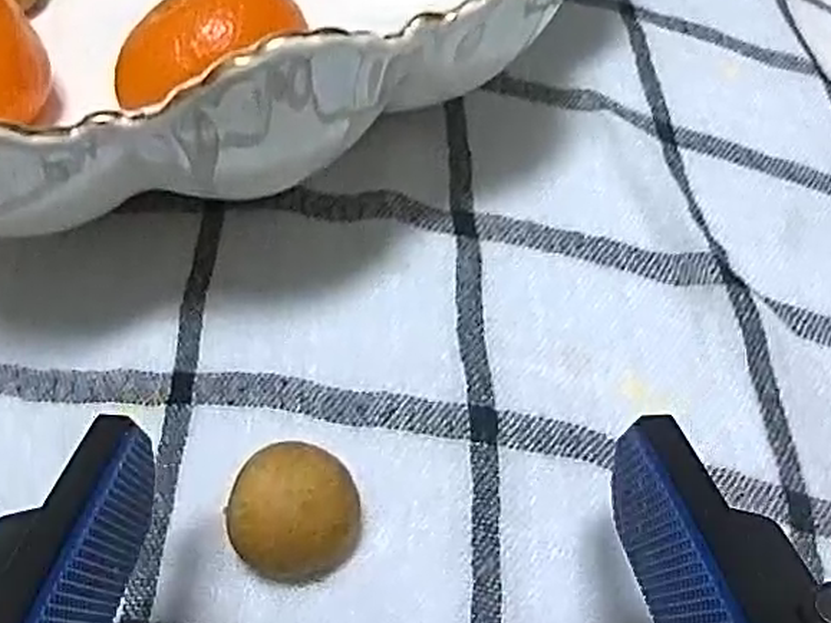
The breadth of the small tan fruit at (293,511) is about 2.3 centimeters.
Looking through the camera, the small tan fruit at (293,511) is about 13.4 centimeters away.
